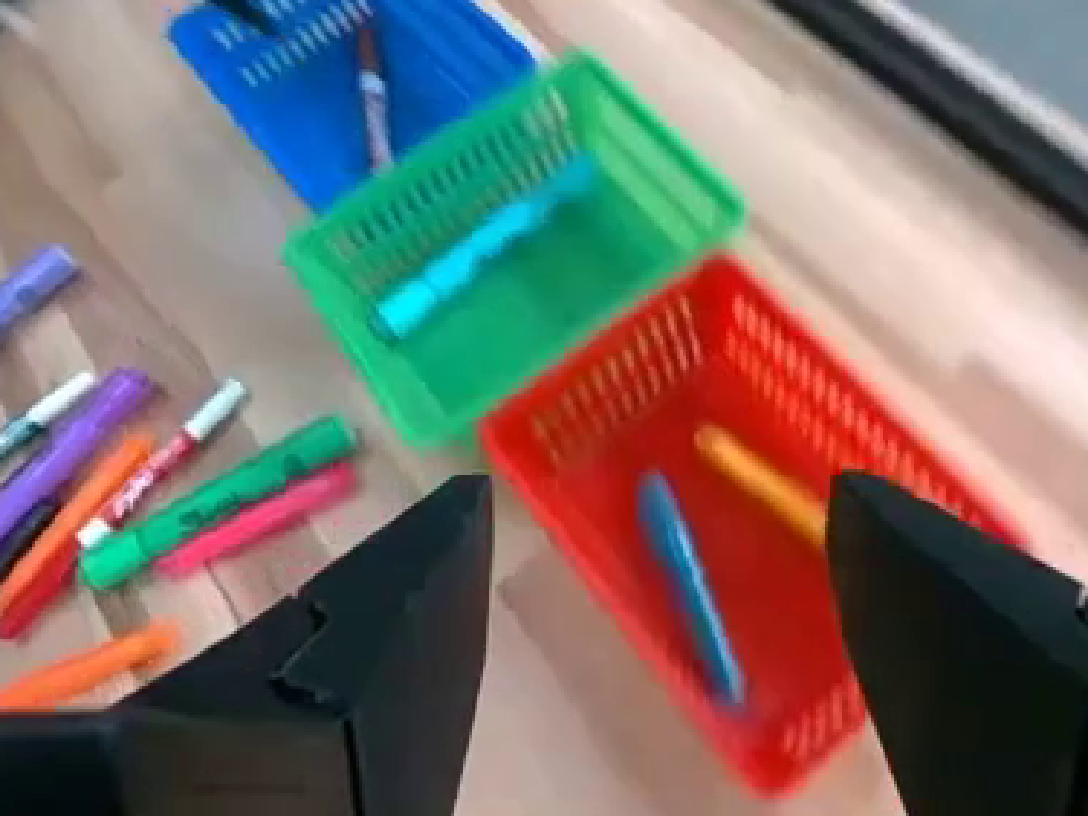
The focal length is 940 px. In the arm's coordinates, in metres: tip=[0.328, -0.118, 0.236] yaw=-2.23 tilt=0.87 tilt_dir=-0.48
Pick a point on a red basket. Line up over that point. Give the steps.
Red basket: pixel (594, 447)
Where the gripper would land: (754, 731)
Error right in the picture ~ -0.054 m
Error up in the picture ~ 0.107 m
Picture right, in the arm's axes = (cos(yaw), sin(yaw)) = (cos(-2.23), sin(-2.23)) = (-0.612, -0.790)
Picture up, in the arm's axes = (-sin(yaw), cos(yaw)) = (0.790, -0.612)
Move = error right * picture right + error up * picture up = -0.054 * (-0.612, -0.790) + 0.107 * (0.790, -0.612) = (0.118, -0.023) m
Goal = tip + move = (0.328, -0.118) + (0.118, -0.023) = (0.446, -0.141) m
Length of the move = sqrt(0.118**2 + (-0.023)**2) = 0.120 m
Lined up already (within 0.02 m)? 0.120 >= 0.02, so no
